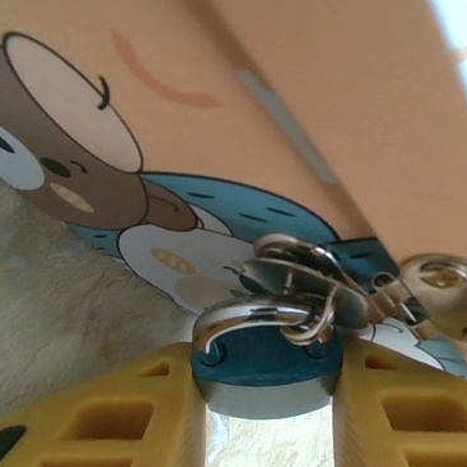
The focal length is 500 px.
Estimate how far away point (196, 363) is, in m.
0.082
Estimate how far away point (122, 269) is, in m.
0.096
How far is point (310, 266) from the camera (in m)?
0.070
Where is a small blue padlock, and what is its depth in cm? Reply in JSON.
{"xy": [252, 375], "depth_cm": 7.8}
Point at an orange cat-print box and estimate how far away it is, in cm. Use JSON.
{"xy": [203, 68], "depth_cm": 4.4}
